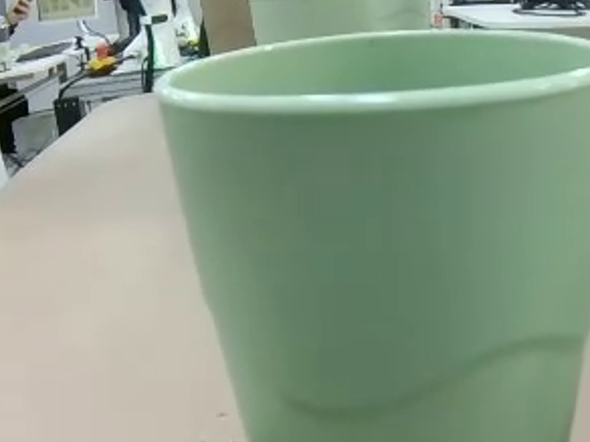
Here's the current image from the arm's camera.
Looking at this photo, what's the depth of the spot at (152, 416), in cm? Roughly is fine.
The depth is 31 cm.
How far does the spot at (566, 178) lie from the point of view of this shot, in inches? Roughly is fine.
Maybe 4 in.
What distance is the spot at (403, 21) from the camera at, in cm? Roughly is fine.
82 cm.
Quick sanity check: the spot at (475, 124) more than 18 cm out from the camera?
No.
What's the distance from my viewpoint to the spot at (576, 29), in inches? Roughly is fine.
Close to 67 in.
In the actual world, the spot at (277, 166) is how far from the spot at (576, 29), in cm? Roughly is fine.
Roughly 182 cm.
